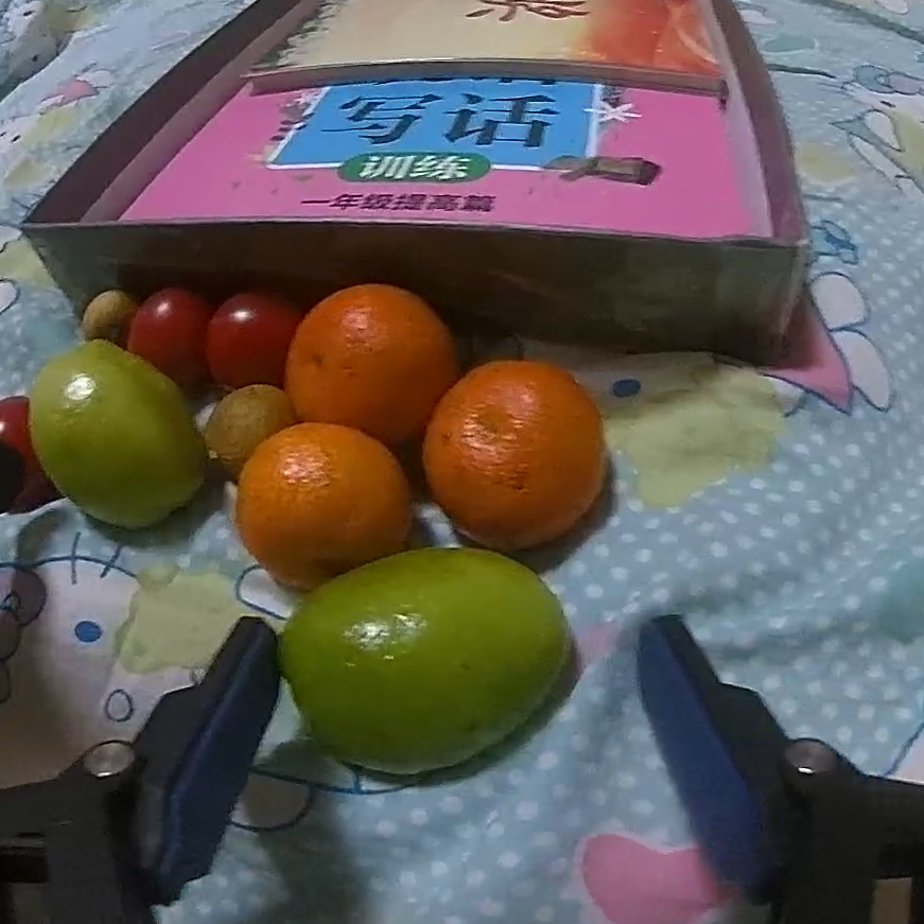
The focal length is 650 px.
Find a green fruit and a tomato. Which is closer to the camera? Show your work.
Green fruit: pixel (414, 659), depth ≈ 10.6 cm
Tomato: pixel (166, 333), depth ≈ 16.2 cm
Depths: 10.6 < 16.2
Closer to the camera: green fruit
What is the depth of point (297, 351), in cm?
14.8
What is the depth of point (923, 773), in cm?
9.6
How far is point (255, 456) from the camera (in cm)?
13.6
